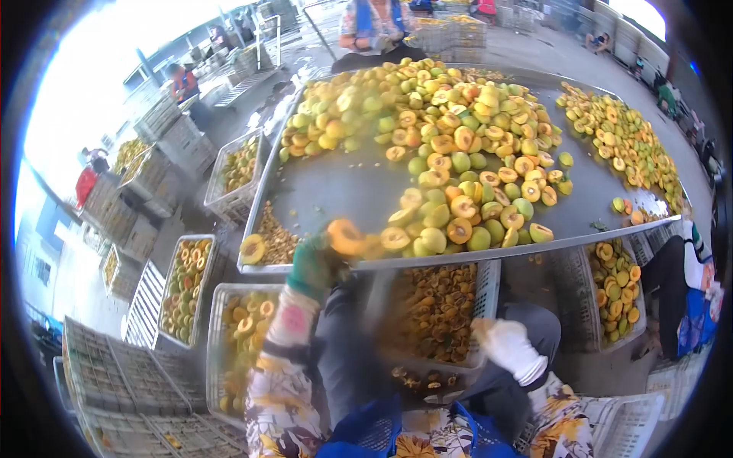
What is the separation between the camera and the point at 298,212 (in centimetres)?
69.5

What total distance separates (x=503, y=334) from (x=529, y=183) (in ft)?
1.519

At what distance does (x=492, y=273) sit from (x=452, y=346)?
0.290 meters

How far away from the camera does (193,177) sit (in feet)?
5.470

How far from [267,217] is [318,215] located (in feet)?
0.588

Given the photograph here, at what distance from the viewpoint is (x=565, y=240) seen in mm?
474

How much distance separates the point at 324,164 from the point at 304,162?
85 mm

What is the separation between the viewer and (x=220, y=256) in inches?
37.93

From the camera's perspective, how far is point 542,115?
0.737 m

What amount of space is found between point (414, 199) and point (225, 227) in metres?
1.257

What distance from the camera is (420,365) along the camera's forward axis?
708 mm

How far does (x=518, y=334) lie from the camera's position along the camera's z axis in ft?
1.058

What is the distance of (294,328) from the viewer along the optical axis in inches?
12.89

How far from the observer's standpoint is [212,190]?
1.134 metres

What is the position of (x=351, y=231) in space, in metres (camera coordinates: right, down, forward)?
(-0.037, 0.001, 0.391)

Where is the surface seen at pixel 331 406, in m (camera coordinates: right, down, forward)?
(-0.095, 0.403, 0.421)

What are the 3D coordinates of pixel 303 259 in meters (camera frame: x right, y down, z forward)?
(-0.108, 0.045, 0.348)
